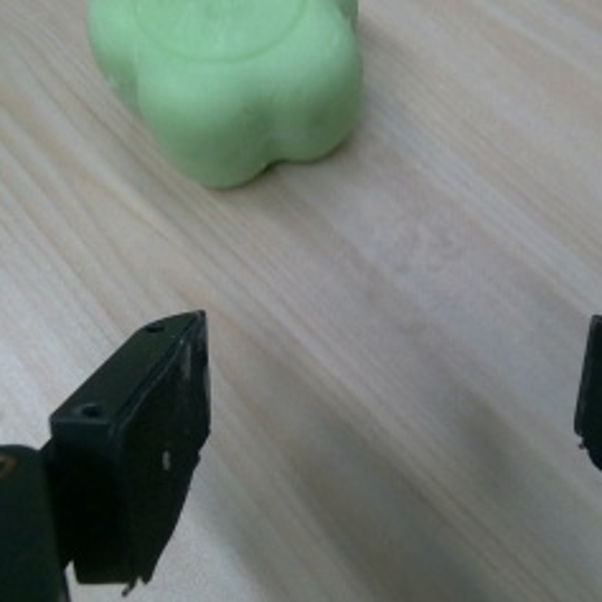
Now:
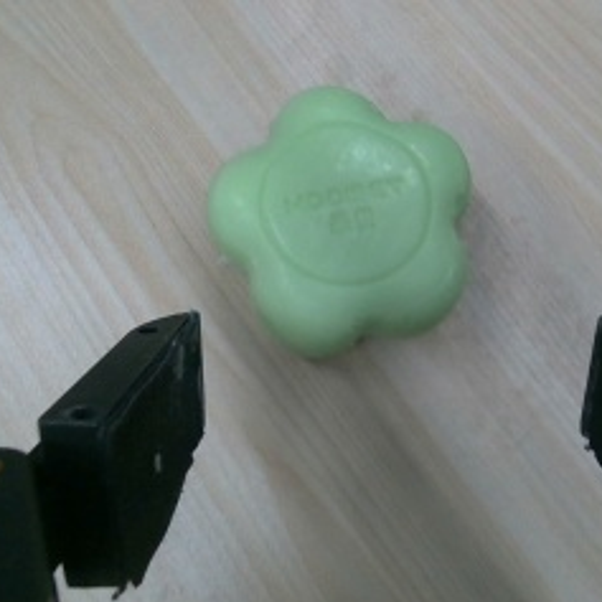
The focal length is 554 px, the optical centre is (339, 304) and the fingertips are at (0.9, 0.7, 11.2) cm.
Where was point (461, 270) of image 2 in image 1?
[348, 42]
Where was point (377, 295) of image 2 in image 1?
[262, 70]
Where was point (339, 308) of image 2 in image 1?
[222, 86]
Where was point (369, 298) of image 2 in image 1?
[254, 74]
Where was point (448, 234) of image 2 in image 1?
[329, 8]
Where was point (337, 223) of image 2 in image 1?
[212, 6]
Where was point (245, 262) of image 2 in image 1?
[127, 68]
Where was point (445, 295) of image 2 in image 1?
[334, 62]
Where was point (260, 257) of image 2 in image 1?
[138, 53]
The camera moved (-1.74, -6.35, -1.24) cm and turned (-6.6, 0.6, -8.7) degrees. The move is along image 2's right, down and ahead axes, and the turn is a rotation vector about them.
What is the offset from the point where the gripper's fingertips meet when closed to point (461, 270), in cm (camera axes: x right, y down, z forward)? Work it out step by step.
Match in image 1: (348, 42)
Lens distortion: small
With the camera's turn undone = (348, 42) rotated by (6.6, -0.6, 8.7) degrees = (390, -36)
Disparity in y = -36 - 270 = -306 px
Pixels from centre = -36 - 304 = -340 px
Depth = (focal length * move down - pixels from centre * move ahead) / disparity = (554 * (-6.35) - (-340) * (-1.24)) / (-306) = (-3517.9 - 421.6) / (-306) = -3939.5 / (-306) = 12.9 cm
Right of the camera = (x - centre x) * depth / focal length = (461 - 339) * 12.9 / 554 = 2.8 cm
Down from the camera = (y - centre y) * depth / focal length = (270 - 304) * 12.9 / 554 = -0.8 cm
From the fingertips = (right, down, depth) - fingertips = (2.8, -0.8, 12.9) - (0.9, 0.7, 11.2) = (1.9, -1.5, 1.7) cm
If I closed now, would that point be between the fingertips? no
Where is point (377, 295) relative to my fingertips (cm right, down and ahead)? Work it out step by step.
Match in image 1: (262, 70)
Lens distortion: small
With the camera's turn undone = (262, 70) rotated by (6.6, -0.6, 8.7) degrees = (295, -20)
Disparity in y = -20 - 295 = -315 px
Pixels from centre = -20 - 304 = -324 px
Depth = (focal length * move down - pixels from centre * move ahead) / disparity = (554 * (-6.35) - (-324) * (-1.24)) / (-315) = (-3517.9 - 401.76) / (-315) = -3919.66 / (-315) = 12.4 cm
Right of the camera = (x - centre x) * depth / focal length = (377 - 339) * 12.4 / 554 = 0.9 cm
Down from the camera = (y - centre y) * depth / focal length = (295 - 304) * 12.4 / 554 = -0.2 cm
From the fingertips = (right, down, depth) - fingertips = (0.9, -0.2, 12.4) - (0.9, 0.7, 11.2) = (0.0, -0.9, 1.2) cm
If I closed now, would that point be between the fingertips? maybe
